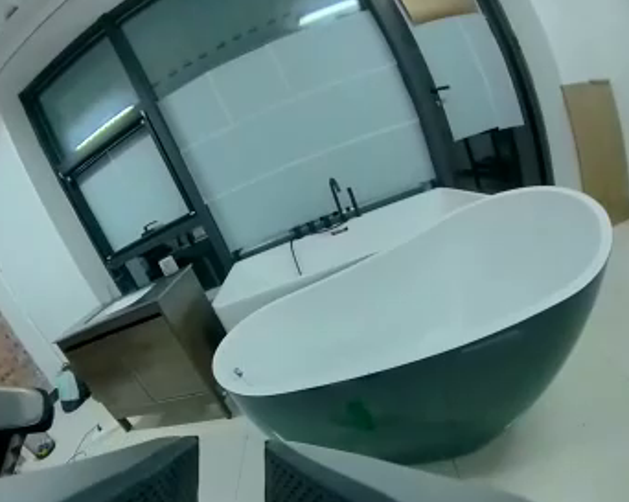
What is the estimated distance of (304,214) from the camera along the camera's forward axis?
6.127 feet

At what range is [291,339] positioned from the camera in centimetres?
105.5

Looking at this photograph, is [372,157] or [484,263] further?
[372,157]

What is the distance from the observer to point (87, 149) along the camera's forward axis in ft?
4.935

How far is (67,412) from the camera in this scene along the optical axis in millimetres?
1428

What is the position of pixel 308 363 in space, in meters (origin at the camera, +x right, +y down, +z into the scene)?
(-0.012, 0.444, 1.062)

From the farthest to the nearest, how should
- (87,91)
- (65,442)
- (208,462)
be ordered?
(87,91)
(65,442)
(208,462)

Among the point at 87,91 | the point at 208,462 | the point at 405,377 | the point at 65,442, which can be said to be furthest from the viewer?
the point at 87,91

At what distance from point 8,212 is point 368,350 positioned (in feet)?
8.371

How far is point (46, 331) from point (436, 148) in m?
3.250

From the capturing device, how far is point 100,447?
3.376 feet

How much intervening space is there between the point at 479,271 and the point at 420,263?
0.727 feet

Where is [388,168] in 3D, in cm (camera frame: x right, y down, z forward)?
(48.5, -53.2, 185.0)

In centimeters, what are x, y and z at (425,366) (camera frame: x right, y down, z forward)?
(23.0, 21.9, 52.9)

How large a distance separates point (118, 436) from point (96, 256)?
4.379 feet

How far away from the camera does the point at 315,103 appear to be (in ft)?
5.590

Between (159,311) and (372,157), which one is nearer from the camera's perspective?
(159,311)

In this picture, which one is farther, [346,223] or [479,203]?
[346,223]

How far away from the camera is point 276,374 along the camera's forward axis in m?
0.974

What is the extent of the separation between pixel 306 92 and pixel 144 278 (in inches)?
67.60

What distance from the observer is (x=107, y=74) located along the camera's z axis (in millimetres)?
1482

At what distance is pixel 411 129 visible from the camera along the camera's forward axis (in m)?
1.799

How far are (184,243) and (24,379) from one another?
2069mm
